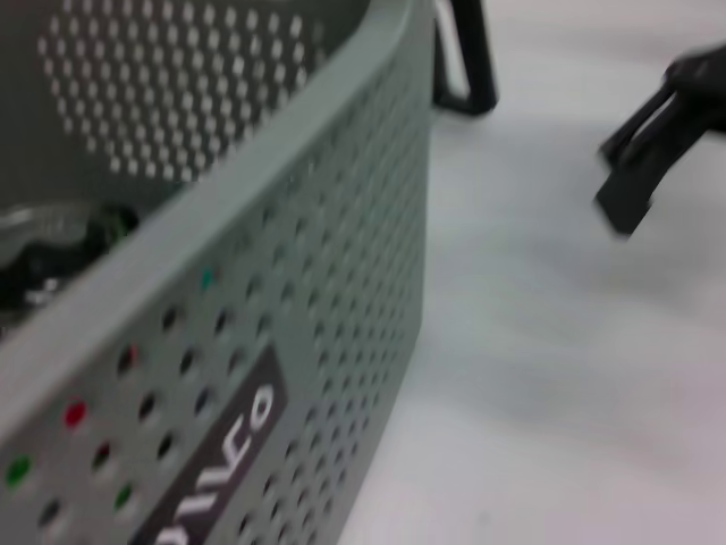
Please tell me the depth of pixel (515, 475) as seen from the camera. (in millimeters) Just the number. 240
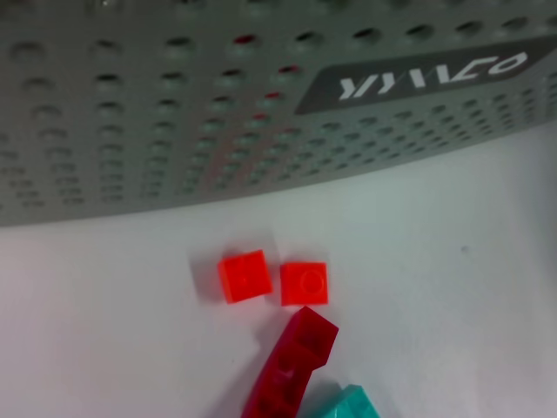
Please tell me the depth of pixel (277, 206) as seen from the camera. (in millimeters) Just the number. 204
